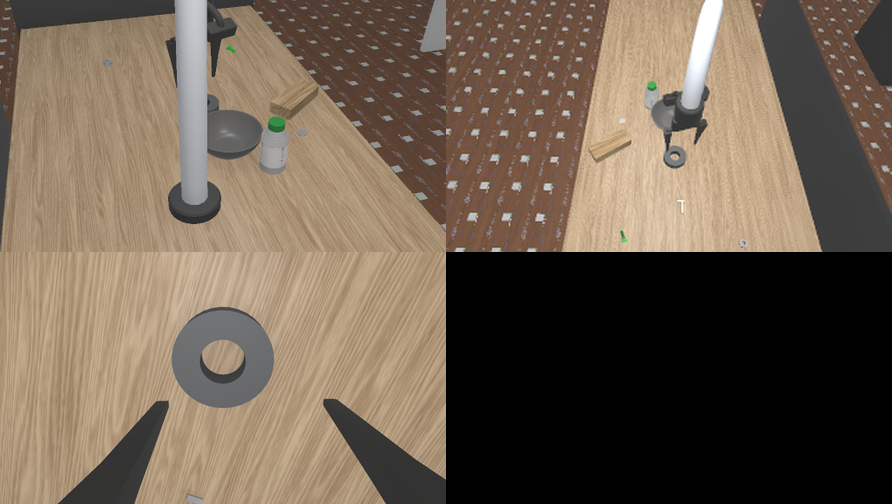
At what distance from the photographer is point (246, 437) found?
0.24m

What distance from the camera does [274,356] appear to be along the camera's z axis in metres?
0.21

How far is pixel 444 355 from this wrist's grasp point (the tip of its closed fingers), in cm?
16.9

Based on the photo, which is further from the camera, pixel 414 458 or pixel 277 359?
pixel 414 458

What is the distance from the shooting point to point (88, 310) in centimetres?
20.0

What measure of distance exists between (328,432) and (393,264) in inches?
5.25

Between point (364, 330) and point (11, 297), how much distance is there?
0.26 metres

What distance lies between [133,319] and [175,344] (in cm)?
4.0

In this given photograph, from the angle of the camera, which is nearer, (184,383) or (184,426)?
(184,383)

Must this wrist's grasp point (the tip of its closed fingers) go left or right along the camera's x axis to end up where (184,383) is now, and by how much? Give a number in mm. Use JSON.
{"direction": "left", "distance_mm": 40}

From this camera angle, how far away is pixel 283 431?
0.23 meters

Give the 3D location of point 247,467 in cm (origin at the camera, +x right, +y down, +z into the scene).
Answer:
(2.2, 7.9, 24.8)

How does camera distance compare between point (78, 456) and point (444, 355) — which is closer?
point (444, 355)

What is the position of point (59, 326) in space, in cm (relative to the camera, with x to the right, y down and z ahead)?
(-12.0, -3.8, 20.5)

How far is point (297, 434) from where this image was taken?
0.24 metres

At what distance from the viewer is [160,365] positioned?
215 millimetres

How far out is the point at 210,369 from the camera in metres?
0.21

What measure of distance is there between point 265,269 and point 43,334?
16.8 cm

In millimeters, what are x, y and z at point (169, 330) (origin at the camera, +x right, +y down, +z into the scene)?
(-39, -35, 205)

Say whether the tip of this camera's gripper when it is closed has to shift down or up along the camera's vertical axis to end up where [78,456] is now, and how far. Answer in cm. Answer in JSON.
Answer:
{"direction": "down", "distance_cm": 5.6}

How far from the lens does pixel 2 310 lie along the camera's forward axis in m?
0.20

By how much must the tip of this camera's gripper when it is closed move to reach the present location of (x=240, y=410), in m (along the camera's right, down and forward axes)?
(0.002, 0.013, 0.081)

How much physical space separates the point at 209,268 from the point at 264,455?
159 millimetres

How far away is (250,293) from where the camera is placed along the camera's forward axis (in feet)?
0.64

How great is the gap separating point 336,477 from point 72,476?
240 mm
